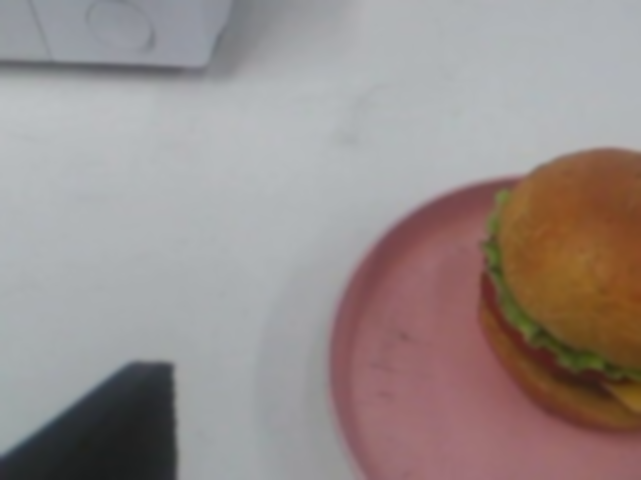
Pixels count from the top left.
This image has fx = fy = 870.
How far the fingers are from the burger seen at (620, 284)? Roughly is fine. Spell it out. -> two hundred ten millimetres
